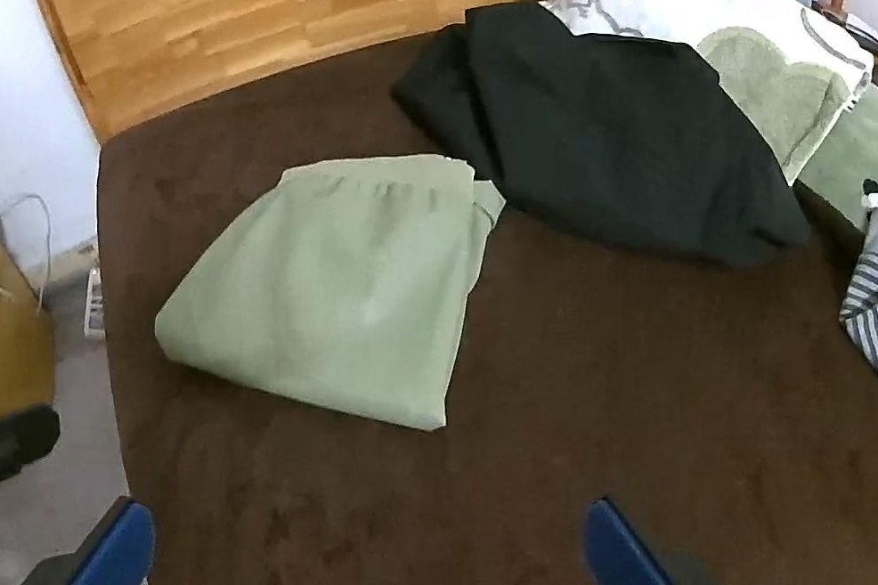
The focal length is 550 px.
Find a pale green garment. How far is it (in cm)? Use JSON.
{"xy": [331, 296], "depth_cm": 52.4}
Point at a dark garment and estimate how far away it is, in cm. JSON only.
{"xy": [618, 139], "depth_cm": 60.1}
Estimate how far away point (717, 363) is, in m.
0.51
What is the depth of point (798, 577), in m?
0.37
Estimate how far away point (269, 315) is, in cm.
52.2
